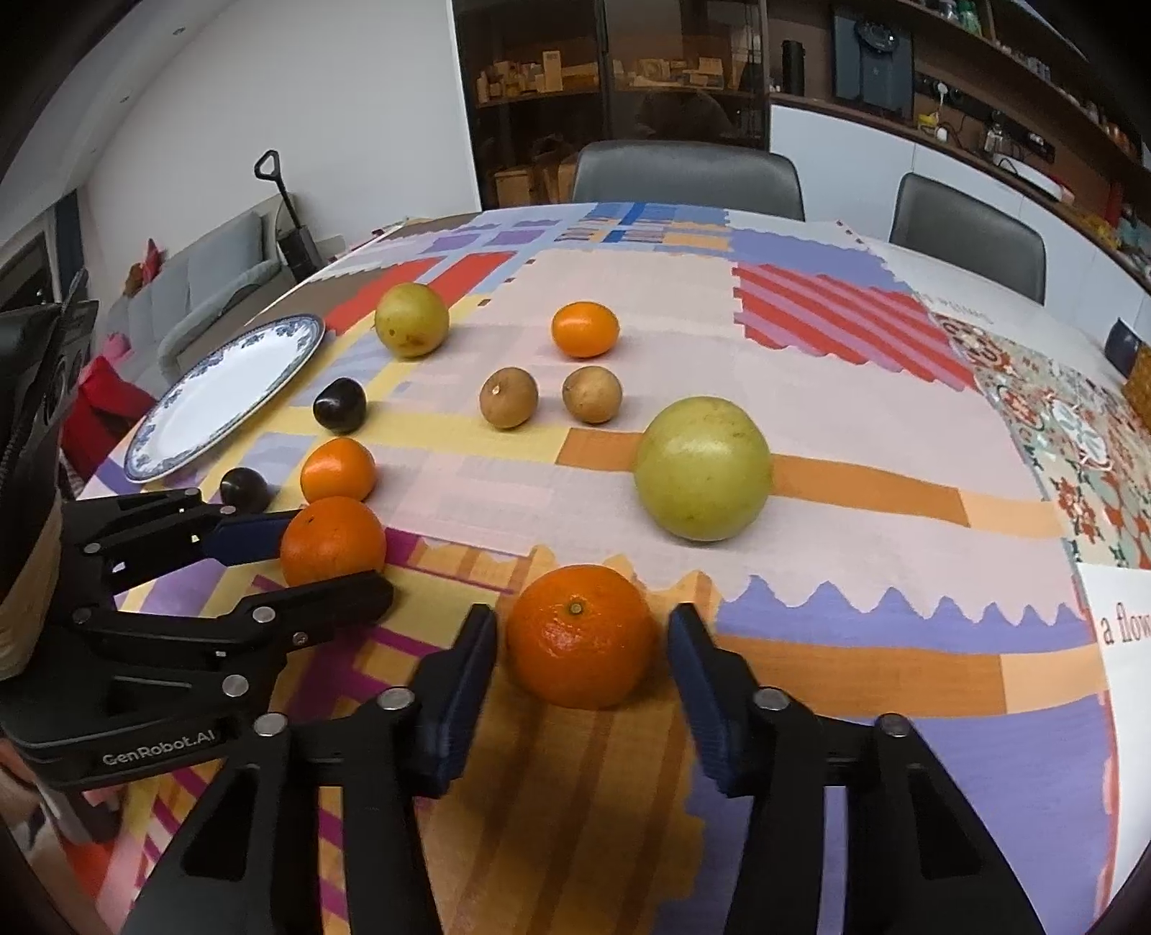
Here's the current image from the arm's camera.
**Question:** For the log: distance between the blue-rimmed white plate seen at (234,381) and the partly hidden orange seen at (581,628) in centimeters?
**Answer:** ~37.1 cm

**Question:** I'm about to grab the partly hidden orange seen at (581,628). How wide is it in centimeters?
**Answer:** ~3.8 cm

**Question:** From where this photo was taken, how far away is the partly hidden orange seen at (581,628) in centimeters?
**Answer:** ~10.1 cm

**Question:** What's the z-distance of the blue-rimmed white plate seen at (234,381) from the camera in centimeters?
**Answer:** ~28.3 cm

